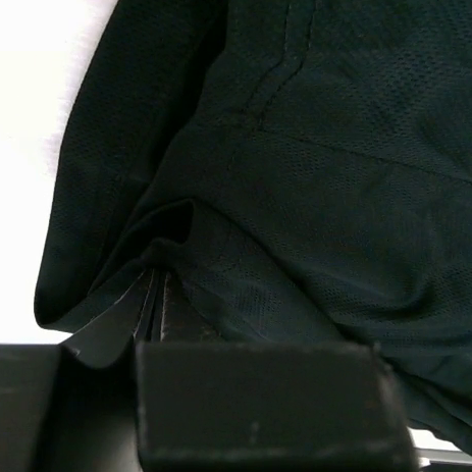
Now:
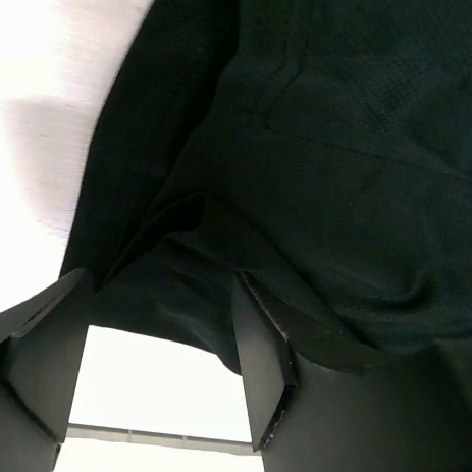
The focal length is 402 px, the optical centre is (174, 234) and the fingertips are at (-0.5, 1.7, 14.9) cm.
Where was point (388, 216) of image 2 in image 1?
[391, 222]
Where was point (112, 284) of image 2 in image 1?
[93, 294]
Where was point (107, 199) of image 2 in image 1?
[84, 205]
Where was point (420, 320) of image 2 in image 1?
[420, 327]
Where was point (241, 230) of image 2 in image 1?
[231, 238]
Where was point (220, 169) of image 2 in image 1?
[208, 174]
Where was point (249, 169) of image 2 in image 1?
[240, 174]
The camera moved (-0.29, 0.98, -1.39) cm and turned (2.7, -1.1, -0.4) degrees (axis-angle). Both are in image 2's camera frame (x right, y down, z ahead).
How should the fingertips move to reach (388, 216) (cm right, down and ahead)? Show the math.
Match in image 1: (391, 222)
Lens distortion: small
With the camera's turn undone = (391, 222) rotated by (-2.7, 1.1, 0.4) degrees = (401, 242)
Parallax in y = 242 − 216 = 26 px
Pixels from centre = 242 − 234 = 8 px
Depth = (focal length × move down − pixels from centre × move ahead) / parallax = (402 × 0.98 − 8 × (-1.39)) / 26 = (393.96 − (-11.12)) / 26 = 405.08 / 26 = 15.6 cm
Right of the camera = (x − centre x) × depth / focal length = (388 − 174) × 15.6 / 402 = 8.3 cm
Down from the camera = (y − centre y) × depth / focal length = (216 − 234) × 15.6 / 402 = -0.7 cm
From the fingertips = (right, down, depth) − fingertips = (8.3, -0.7, 15.6) − (-0.5, 1.7, 14.9) = (8.8, -2.4, 0.7) cm
Between the fingers? no
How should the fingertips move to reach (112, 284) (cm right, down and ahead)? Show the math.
Match in image 1: (93, 294)
Lens distortion: small
With the camera's turn undone = (93, 294) rotated by (-2.7, 1.1, 0.4) degrees = (100, 313)
Parallax in y = 313 − 284 = 29 px
Pixels from centre = 313 − 234 = 79 px
Depth = (focal length × move down − pixels from centre × move ahead) / parallax = (402 × 0.98 − 79 × (-1.39)) / 29 = (393.96 − (-109.81)) / 29 = 503.77 / 29 = 17.4 cm
Right of the camera = (x − centre x) × depth / focal length = (112 − 174) × 17.4 / 402 = -2.7 cm
Down from the camera = (y − centre y) × depth / focal length = (284 − 234) × 17.4 / 402 = 2.2 cm
From the fingertips = (right, down, depth) − fingertips = (-2.7, 2.2, 17.4) − (-0.5, 1.7, 14.9) = (-2.2, 0.5, 2.5) cm
Between the fingers? no
